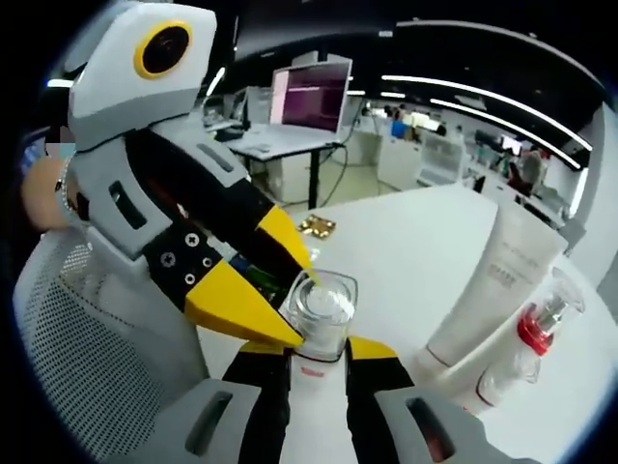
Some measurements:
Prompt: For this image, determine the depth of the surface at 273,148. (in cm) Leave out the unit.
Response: 42.3

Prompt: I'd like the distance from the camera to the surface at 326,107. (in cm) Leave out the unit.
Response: 48.4

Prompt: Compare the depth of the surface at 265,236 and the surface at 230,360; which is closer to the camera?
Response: surface at 265,236

